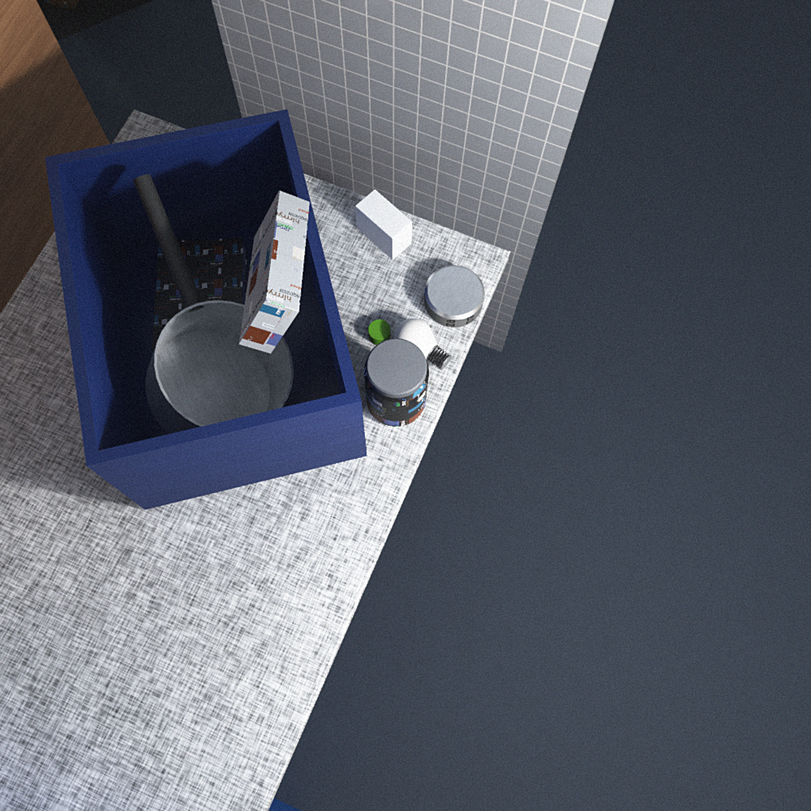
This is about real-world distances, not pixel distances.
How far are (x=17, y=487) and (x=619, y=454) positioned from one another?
146.9 centimetres

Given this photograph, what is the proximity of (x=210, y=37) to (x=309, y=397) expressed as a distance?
1.847 meters

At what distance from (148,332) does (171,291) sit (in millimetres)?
68

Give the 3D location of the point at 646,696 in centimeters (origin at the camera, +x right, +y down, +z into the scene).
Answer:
(56.1, 67.5, 191.5)

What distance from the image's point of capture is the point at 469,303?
45.30 inches

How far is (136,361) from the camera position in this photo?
1149mm

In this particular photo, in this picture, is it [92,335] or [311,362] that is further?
[311,362]

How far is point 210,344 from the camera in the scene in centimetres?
110.1

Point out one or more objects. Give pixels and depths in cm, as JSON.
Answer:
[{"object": "jar", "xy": [396, 382], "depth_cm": 101.4}, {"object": "can", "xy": [453, 296], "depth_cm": 115.4}]

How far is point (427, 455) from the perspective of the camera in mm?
2099

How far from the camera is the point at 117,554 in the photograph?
1063 millimetres

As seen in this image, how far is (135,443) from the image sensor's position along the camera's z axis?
88.4cm

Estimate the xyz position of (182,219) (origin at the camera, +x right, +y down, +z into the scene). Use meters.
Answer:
(-0.315, -0.263, 1.166)

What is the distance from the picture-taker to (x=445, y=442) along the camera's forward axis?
2112mm

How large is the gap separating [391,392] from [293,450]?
13.9cm

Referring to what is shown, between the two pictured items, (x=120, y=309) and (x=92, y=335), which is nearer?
(x=92, y=335)

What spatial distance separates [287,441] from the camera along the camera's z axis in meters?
0.969

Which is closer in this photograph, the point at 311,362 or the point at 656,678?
the point at 311,362
